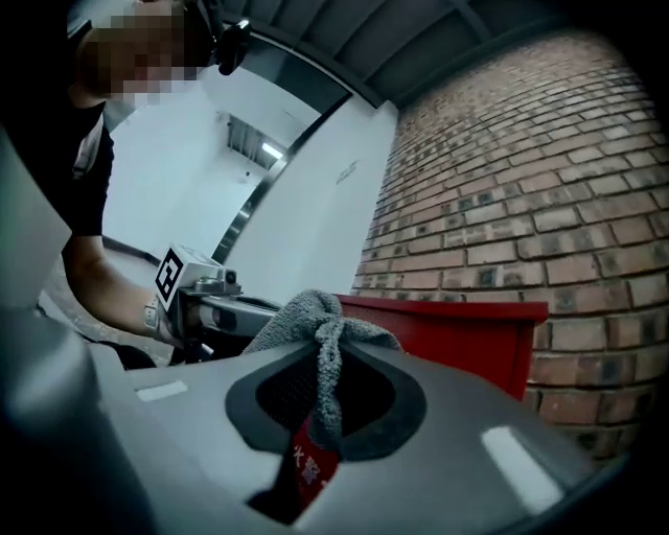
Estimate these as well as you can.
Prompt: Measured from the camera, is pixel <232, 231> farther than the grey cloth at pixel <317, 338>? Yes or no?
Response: yes

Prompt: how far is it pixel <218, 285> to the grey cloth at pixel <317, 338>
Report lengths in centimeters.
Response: 14.9 cm

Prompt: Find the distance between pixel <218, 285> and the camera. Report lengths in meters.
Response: 0.171 m

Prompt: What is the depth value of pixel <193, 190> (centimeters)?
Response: 259.0 cm

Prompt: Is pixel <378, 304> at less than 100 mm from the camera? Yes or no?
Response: no

